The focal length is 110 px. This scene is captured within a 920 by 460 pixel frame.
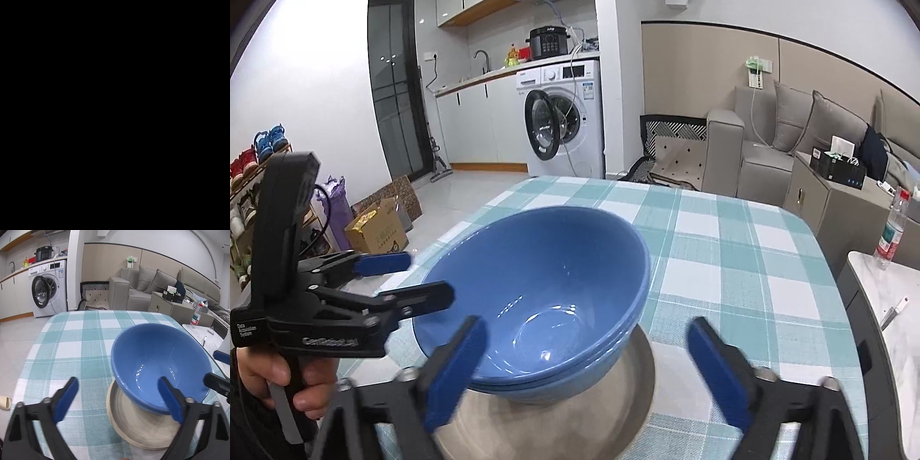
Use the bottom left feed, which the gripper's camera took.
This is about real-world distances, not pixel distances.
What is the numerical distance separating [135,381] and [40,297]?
1.67 m

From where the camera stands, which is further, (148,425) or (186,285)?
(186,285)

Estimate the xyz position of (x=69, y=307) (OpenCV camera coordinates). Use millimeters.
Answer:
(-689, -575, 1474)

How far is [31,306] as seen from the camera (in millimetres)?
1351

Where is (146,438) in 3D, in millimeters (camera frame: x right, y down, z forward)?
(54, 164, 131)

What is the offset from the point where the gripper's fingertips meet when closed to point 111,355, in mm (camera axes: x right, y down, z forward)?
(-8, -24, 13)

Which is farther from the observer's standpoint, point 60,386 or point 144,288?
point 144,288

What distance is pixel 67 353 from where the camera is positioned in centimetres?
29.3

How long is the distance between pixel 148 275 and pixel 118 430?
1919 mm

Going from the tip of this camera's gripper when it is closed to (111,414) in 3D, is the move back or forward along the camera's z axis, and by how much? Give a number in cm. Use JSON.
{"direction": "forward", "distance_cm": 2.1}

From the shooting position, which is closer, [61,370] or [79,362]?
[61,370]

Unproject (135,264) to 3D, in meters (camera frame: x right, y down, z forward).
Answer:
(0.362, -1.487, 1.558)

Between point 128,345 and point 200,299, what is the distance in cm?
223.2

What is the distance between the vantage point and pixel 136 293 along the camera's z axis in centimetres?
142.3

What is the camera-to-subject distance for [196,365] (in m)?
0.15

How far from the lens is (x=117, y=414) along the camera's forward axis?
16.3cm

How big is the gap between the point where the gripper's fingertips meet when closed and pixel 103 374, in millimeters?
132

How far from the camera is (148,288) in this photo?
152.3 centimetres

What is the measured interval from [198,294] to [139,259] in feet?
5.38

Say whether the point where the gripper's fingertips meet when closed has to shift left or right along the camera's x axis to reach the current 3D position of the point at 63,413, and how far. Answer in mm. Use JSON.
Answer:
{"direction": "left", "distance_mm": 45}

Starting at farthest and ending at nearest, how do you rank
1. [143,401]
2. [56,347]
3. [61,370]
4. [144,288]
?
[144,288], [56,347], [61,370], [143,401]

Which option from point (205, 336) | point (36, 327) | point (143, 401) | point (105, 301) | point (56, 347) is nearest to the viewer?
point (143, 401)

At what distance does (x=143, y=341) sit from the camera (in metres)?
0.21

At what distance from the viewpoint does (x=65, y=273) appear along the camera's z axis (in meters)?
1.13

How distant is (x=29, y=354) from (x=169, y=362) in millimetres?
391

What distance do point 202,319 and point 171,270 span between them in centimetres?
153.6

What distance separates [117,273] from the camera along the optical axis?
1.68 m
